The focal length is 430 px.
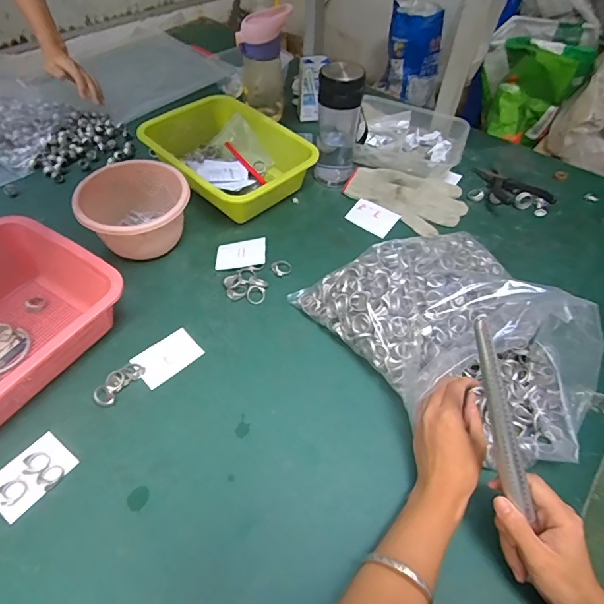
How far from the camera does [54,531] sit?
41.4cm

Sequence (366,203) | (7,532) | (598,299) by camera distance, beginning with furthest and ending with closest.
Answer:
1. (366,203)
2. (598,299)
3. (7,532)

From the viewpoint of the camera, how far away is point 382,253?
54.4 cm

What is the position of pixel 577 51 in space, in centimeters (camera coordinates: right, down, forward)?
(91.7, -83.3, 143.8)

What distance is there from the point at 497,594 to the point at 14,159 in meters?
0.908

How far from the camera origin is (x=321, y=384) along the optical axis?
0.511 m

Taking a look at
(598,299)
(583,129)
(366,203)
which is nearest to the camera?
(598,299)

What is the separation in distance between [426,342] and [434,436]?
0.393ft

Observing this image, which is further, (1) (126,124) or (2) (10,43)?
(2) (10,43)

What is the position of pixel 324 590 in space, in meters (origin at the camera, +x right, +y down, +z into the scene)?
(0.021, 0.261, 0.390)

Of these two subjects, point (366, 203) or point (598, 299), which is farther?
point (366, 203)

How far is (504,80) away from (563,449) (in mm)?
1564

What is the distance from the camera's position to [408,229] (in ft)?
2.261

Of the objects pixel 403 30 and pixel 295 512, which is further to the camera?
pixel 403 30

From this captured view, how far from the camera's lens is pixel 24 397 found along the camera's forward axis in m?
0.490

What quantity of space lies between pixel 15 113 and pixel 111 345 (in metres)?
0.528

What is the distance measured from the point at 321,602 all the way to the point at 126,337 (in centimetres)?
36.3

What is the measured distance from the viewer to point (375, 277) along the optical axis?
52.4cm

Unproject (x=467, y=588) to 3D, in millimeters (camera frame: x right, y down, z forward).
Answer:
(150, 260, 392)

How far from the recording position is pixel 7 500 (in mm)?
421

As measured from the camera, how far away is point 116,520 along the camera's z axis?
1.379 ft

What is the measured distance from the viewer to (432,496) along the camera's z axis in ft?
1.280

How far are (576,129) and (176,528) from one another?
65.04 inches
